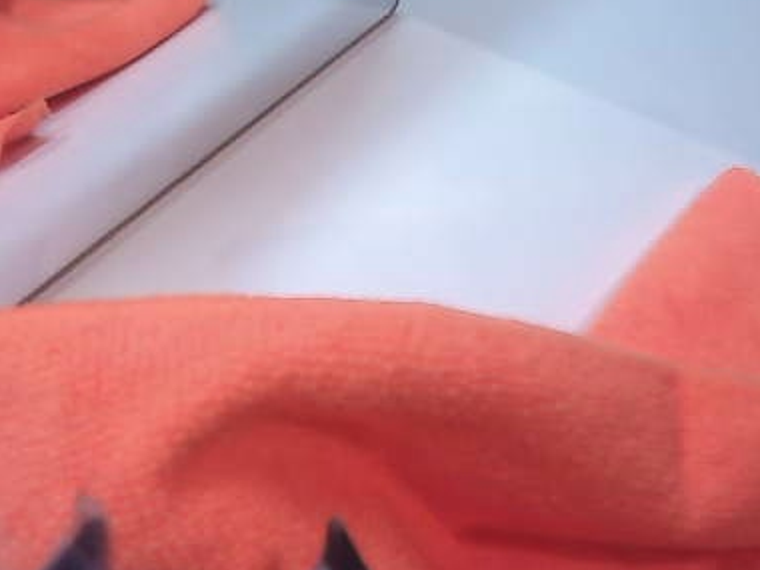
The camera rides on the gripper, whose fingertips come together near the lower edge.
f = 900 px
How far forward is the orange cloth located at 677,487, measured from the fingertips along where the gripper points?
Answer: 0.061 metres.
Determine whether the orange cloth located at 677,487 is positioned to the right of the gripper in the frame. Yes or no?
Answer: Yes.
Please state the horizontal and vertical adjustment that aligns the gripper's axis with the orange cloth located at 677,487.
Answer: 0.080 metres right / 0.054 metres down.
